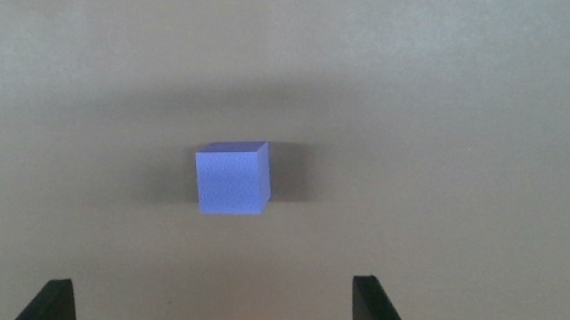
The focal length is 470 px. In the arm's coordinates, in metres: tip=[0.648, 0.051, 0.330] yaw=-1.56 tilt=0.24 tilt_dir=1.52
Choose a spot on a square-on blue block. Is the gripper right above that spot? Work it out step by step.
Square-on blue block: at (233, 168)
Where the gripper would land: (308, 140)
Gap right in the picture ≈ -0.063 m
Gap up in the picture ≈ -0.018 m
Picture right, in the arm's axes = (cos(yaw), sin(yaw)) = (cos(-1.56), sin(-1.56)) = (0.011, -1.000)
Picture up, in the arm's axes = (-sin(yaw), cos(yaw)) = (1.000, 0.011)
Move = gap right × picture right + gap up × picture up = -0.063 × (0.011, -1.000) + (-0.018) × (1.000, 0.011) = (-0.019, 0.063) m
New position = tip + move = (0.648, 0.051) + (-0.019, 0.063) = (0.629, 0.114) m
Length of the move = √((-0.019)² + 0.063²) = 0.066 m
Lined up (within 0.02 m)? 0.066 ≥ 0.02, so no
